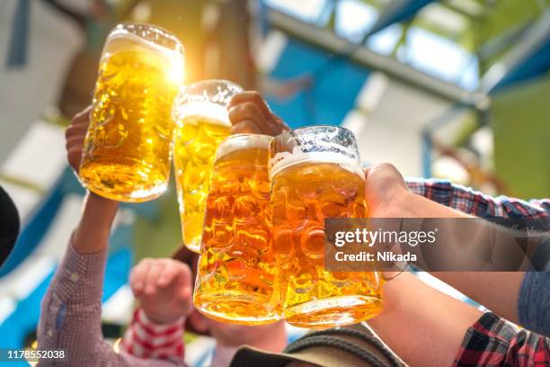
Operator: Let me know the length of the beer mug located at column 301, row 225. In centimetres, please. Answer in JSON.
Robot: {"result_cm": 19.5}
Operator: What's the z-distance of the beer mug located at column 301, row 225 from the camera? In centimetres, please. Answer in JSON.
Robot: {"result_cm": 85.7}
